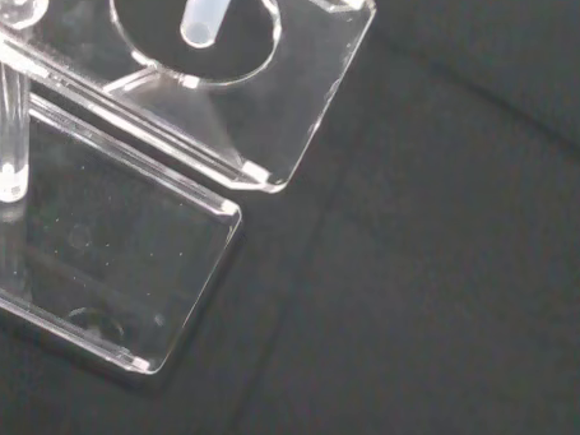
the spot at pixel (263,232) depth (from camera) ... 40.2 cm
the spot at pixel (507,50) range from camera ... 51.1 cm
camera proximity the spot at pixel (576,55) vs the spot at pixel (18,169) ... the spot at pixel (18,169)
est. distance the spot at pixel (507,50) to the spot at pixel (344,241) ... 19.3 cm
